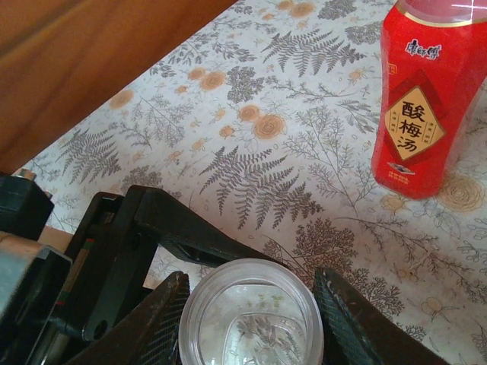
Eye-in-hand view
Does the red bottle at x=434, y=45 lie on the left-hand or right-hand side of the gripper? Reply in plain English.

Easy: right.

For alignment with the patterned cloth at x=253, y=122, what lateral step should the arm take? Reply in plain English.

Just about 0.3 in right.

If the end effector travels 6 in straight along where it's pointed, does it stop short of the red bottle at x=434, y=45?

no

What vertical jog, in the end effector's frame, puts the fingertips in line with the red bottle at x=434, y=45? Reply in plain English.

You need 2.7 in up.

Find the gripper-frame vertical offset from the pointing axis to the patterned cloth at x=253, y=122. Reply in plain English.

Go 1.2 in down.

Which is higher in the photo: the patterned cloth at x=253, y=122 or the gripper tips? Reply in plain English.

The patterned cloth at x=253, y=122 is higher in the photo.

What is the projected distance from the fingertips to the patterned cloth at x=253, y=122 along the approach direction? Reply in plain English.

Around 12.4 in forward.

